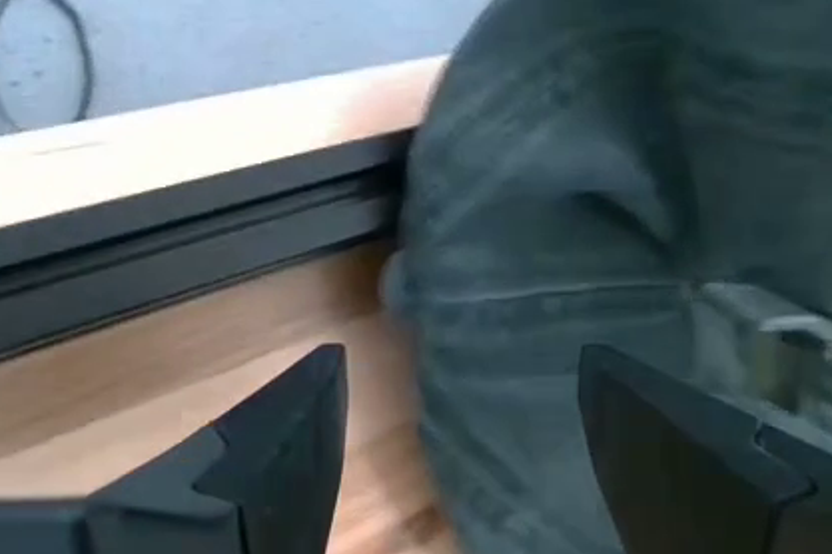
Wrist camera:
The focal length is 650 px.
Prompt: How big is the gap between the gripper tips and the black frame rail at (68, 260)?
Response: 0.072 metres

